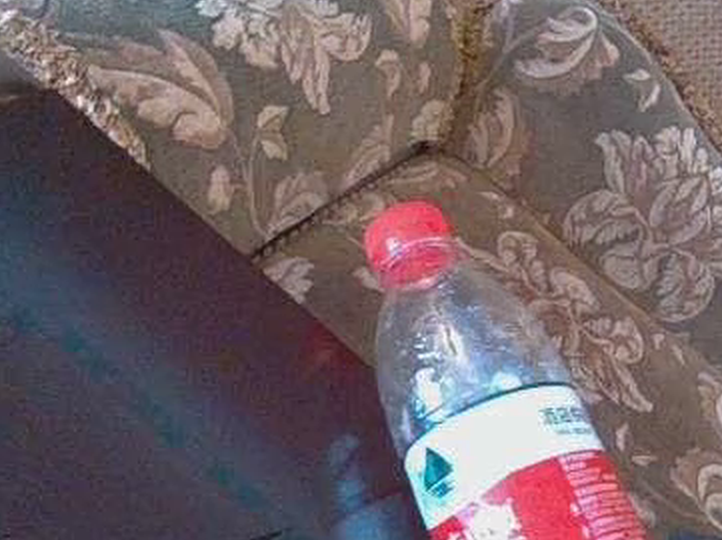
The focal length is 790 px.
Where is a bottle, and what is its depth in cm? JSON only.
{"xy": [533, 523], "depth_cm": 22.0}
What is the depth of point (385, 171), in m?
1.032
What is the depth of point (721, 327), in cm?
115.9
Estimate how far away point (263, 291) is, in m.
0.286
